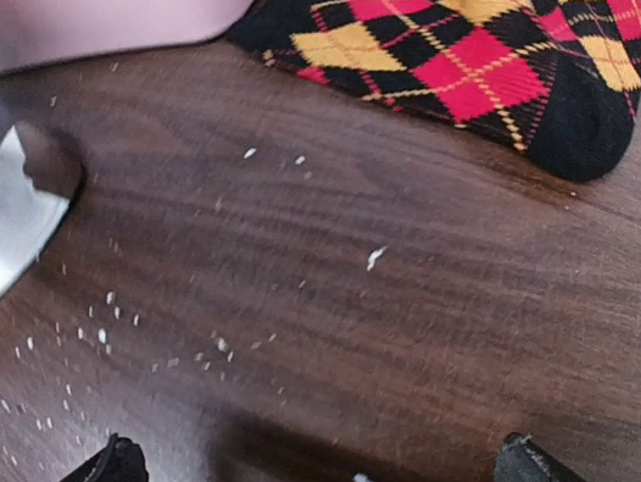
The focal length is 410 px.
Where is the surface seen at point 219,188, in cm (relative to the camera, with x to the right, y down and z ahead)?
(-3.8, -2.0, 15.5)

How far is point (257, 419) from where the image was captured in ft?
0.375

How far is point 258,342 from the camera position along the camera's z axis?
0.125 metres

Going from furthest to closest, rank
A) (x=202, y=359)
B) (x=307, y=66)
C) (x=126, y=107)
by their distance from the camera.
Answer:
1. (x=126, y=107)
2. (x=307, y=66)
3. (x=202, y=359)

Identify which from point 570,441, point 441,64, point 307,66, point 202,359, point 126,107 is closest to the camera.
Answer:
point 570,441

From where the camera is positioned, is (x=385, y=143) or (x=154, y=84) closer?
(x=385, y=143)

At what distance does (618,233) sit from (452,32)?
9.9 centimetres

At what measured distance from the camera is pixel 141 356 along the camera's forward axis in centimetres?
12.9

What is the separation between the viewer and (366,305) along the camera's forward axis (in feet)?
0.410

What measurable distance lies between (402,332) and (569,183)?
8.2 cm

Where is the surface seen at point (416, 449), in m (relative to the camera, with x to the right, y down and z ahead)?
(0.027, 0.058, 0.103)

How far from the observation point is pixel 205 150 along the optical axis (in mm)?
165

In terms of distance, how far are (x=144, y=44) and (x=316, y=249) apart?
173mm

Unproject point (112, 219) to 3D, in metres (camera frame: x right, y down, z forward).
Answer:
(-0.087, -0.009, 0.159)

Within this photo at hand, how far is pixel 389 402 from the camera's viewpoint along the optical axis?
0.111 metres

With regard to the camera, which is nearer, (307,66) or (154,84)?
(307,66)

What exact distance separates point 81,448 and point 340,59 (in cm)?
18.6

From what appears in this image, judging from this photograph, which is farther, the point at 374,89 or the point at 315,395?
the point at 374,89

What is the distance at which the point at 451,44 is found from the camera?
14.6cm

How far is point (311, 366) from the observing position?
0.119m

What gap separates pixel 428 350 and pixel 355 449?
0.036 metres

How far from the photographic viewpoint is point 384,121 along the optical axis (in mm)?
156
